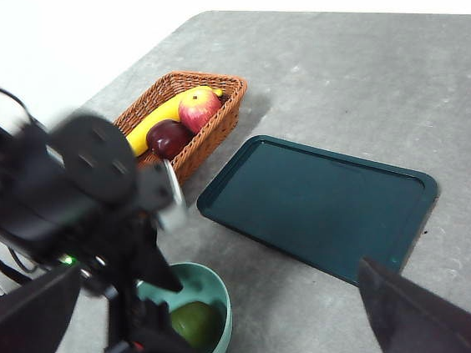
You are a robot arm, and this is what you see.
- What's the depth of the bowl in this frame, in cm? Answer in JSON.
- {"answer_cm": 39.3}
- How long is the dark flat tray, measured along its longest visible side, in cm? Answer in JSON.
- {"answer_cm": 27.1}
- I'd like the distance from the camera to the banana. [cm] Answer in JSON.
- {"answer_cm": 61.8}
